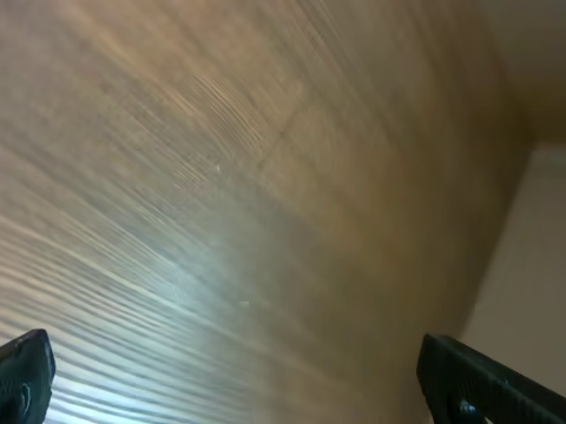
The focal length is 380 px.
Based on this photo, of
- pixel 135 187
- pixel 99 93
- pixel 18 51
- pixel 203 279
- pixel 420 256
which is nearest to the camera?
pixel 18 51

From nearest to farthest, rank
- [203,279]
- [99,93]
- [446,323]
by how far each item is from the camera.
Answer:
[99,93], [203,279], [446,323]

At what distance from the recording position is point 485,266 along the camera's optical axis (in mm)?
655

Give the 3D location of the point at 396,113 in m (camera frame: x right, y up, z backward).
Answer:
(0.126, 0.111, -0.442)

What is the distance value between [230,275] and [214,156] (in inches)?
3.93

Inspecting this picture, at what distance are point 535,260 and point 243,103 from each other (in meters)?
0.56

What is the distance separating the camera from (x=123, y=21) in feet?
0.78

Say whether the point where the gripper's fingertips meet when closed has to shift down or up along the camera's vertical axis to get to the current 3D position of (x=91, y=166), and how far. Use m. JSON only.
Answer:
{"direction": "up", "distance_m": 0.064}

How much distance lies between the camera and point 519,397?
0.07m

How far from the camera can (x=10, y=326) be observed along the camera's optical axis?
8.44 inches

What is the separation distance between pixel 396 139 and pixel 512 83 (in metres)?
0.30

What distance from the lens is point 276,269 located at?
0.35m

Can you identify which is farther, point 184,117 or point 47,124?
point 184,117

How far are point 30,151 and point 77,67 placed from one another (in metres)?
0.06

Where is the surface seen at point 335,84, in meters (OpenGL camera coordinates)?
(0.049, 0.123, -0.372)

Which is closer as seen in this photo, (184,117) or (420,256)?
(184,117)

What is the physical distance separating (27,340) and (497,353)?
66.8 centimetres

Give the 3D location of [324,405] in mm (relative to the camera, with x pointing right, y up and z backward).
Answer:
(45, -212, -424)

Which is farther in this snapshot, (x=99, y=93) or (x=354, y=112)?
(x=354, y=112)

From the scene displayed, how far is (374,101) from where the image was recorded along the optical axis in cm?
41.5

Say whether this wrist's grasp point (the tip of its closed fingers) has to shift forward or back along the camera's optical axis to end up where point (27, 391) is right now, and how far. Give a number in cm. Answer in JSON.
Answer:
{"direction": "back", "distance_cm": 1.7}

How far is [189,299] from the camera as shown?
29.5cm

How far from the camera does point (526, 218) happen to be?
67.4 centimetres

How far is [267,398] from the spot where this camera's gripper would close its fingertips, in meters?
0.30

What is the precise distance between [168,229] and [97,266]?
5.5 cm

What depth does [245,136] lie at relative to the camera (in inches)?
12.25

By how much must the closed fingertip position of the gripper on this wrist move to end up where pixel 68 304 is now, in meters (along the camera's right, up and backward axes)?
(-0.129, -0.026, -0.141)
